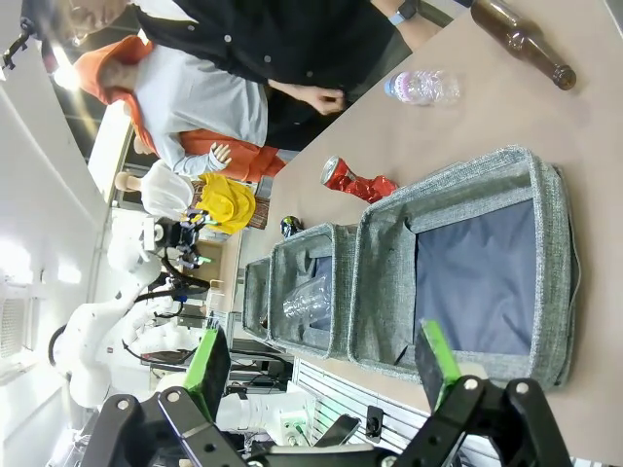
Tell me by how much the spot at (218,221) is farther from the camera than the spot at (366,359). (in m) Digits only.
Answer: 2.149
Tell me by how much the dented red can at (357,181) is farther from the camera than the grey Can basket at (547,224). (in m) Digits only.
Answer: 0.293
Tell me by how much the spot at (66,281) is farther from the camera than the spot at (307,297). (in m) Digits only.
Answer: 2.813
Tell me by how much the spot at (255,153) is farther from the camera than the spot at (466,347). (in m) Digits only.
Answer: 1.094
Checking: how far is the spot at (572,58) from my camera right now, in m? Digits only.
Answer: 0.270
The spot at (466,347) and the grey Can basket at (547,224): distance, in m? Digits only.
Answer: 0.190
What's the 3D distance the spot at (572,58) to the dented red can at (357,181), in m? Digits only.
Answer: 0.356
